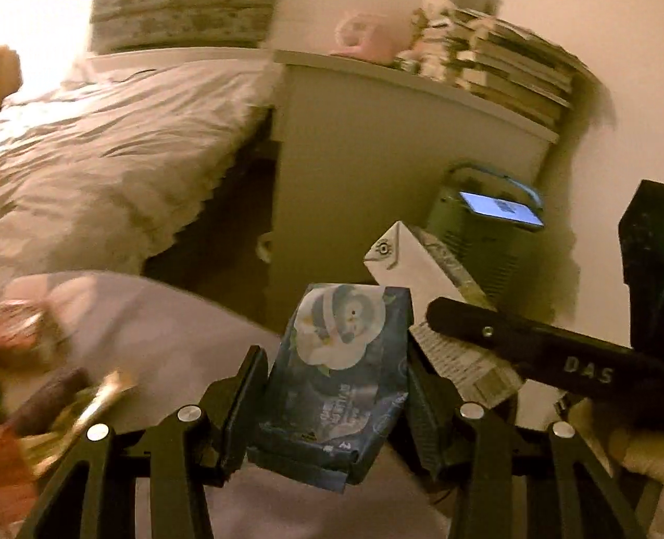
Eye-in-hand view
(1) Point to a bed.
Solution: <78, 155>
(2) The white cabinet at <391, 144> vs point <271, 52>: is the first one farther from the camera? Write 1 for yes and 0 for no.
Solution: 0
(3) At which pixel can you see the pale covered table, and how far away, in centimetres?
Solution: <172, 311>, 24.2 cm
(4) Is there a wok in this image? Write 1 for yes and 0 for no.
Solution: 0
(5) What is the true 3D distance from point <386, 193> to point <187, 197> in centimetres?
Solution: 48.5
